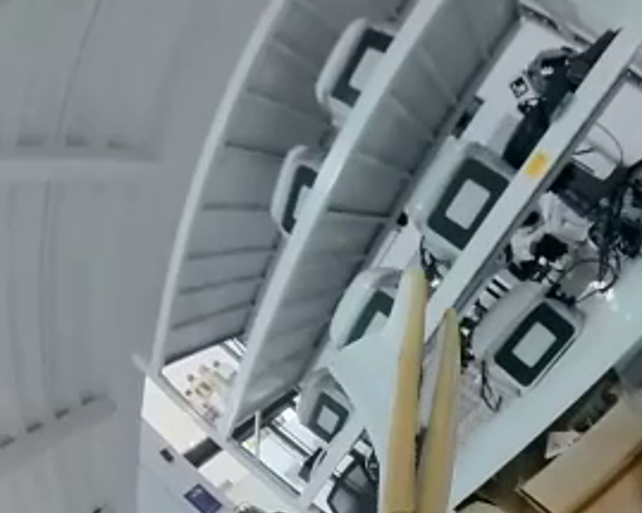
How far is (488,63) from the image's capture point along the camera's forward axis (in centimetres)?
127.3

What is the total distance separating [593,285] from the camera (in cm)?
100.2

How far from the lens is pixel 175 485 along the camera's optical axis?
3971 mm

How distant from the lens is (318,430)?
4.502 ft

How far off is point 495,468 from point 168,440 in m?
5.21

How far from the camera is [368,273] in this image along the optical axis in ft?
3.55

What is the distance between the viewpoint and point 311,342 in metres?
1.68

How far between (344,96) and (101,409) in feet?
9.49

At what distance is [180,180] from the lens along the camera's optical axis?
2255mm

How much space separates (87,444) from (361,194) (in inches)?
120.52

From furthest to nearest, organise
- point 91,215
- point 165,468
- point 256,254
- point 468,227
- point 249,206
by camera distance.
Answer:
1. point 165,468
2. point 91,215
3. point 256,254
4. point 249,206
5. point 468,227

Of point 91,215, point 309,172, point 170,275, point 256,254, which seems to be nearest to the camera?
point 309,172

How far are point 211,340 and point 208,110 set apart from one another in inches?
48.68

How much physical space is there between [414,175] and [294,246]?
0.66m

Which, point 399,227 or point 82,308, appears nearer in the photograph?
point 399,227

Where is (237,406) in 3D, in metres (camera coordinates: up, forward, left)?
(-0.532, 1.272, 0.327)

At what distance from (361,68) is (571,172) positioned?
2.668 feet

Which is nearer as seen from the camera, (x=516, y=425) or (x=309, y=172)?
(x=516, y=425)

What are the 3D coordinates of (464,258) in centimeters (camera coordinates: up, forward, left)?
(0.6, 80.9, -32.7)

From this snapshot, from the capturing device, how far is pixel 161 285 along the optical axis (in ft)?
8.30

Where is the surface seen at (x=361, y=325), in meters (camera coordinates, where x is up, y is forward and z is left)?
(-0.205, 1.078, -0.118)

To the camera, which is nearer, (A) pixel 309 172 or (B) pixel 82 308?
(A) pixel 309 172

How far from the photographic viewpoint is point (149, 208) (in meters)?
2.29
